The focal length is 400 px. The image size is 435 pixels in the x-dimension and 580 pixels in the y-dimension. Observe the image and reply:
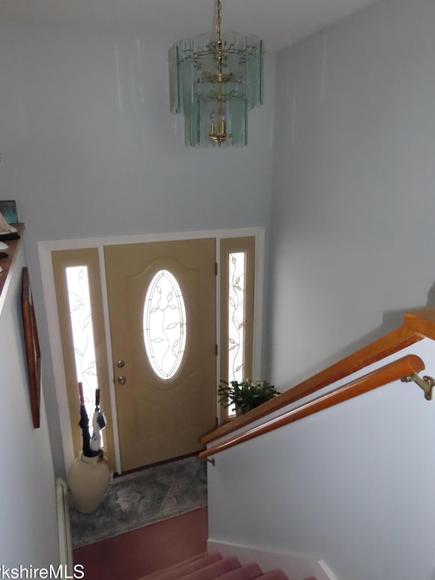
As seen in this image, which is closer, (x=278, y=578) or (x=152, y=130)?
(x=278, y=578)

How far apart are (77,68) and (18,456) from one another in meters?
2.36

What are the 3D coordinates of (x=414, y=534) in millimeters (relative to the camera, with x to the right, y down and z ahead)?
(521, 647, 1089)

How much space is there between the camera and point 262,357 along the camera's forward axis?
3756mm

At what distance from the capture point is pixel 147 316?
3.25 m

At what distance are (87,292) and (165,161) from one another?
114cm

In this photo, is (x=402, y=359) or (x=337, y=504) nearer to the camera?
(x=402, y=359)

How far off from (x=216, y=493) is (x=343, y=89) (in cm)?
263

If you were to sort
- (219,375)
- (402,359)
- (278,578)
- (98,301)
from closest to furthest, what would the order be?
(402,359) < (278,578) < (98,301) < (219,375)

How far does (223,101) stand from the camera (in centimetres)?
170

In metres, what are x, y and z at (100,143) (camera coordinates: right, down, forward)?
(-0.81, -1.01, 2.74)

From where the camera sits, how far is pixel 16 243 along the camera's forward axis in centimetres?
190

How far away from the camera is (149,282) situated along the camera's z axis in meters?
3.18

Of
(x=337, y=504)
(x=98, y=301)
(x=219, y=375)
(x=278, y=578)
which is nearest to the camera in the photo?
(x=337, y=504)

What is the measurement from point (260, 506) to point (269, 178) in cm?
235

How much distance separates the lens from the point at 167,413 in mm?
3567

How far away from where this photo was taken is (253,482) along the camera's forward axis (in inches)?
82.2

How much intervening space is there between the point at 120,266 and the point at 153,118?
1.10 metres

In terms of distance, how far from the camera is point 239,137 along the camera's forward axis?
181cm

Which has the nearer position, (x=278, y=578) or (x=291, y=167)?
(x=278, y=578)

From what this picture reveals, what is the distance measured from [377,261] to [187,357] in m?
1.80

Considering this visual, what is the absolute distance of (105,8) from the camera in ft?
7.07

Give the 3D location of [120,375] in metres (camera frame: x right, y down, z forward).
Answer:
(-0.79, 0.70, 3.28)
